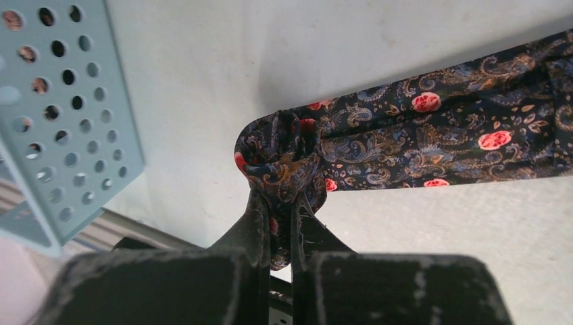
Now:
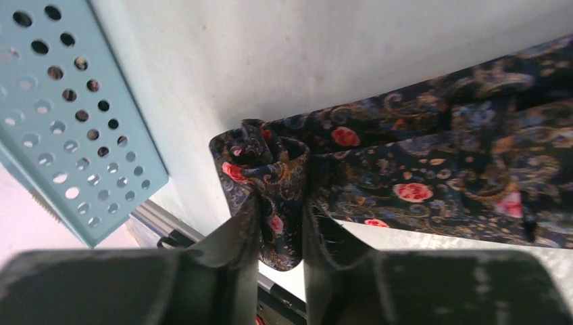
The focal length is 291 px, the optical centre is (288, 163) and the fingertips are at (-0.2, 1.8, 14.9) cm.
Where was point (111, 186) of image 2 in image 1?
[89, 171]
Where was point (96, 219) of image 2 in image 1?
[68, 211]
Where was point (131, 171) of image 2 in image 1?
[111, 154]
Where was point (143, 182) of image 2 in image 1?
[121, 169]
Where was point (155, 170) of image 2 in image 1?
[134, 156]
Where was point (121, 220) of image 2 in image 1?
[93, 214]
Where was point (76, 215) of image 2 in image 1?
[48, 205]
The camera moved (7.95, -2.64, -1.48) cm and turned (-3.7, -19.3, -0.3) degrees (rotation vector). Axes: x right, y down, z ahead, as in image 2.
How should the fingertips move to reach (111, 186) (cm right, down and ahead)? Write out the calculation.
Match in image 1: (89, 171)
Lens distortion: small
With the camera's turn undone = (89, 171) rotated by (3.7, 19.3, 0.3) degrees = (210, 152)
Shift in x = 210 - 111 = 99 px
Pixels from centre = 210 - 288 = -78 px
Depth = (focal length * move right - pixels from centre * move ahead) / shift = (291 * 7.95 - (-78) * (-1.48)) / 99 = (2313.45 - 115.44) / 99 = 2198.01 / 99 = 22.2 cm
Right of the camera = (x - centre x) * depth / focal length = (111 - 288) * 22.2 / 291 = -13.5 cm
Down from the camera = (y - centre y) * depth / focal length = (186 - 163) * 22.2 / 291 = 1.8 cm
From the fingertips = (right, down, depth) - fingertips = (-13.5, 1.8, 22.2) - (-0.2, 1.8, 14.9) = (-13.3, 0.0, 7.3) cm
If I closed now, would that point be between the fingertips? no
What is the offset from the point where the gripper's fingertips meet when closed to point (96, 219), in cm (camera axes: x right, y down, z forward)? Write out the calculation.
Match in image 1: (68, 211)
Lens distortion: small
With the camera's turn undone = (68, 211) rotated by (3.7, 19.3, 0.3) degrees = (195, 185)
Shift in x = 195 - 96 = 99 px
Pixels from centre = 195 - 288 = -93 px
Depth = (focal length * move right - pixels from centre * move ahead) / shift = (291 * 7.95 - (-93) * (-1.48)) / 99 = (2313.45 - 137.64) / 99 = 2175.81 / 99 = 22.0 cm
Right of the camera ~ -14.7 cm
Down from the camera ~ 4.3 cm
From the fingertips = (right, down, depth) - fingertips = (-14.7, 4.3, 22.0) - (-0.2, 1.8, 14.9) = (-14.5, 2.5, 7.1) cm
If I closed now, would that point be between the fingertips? no
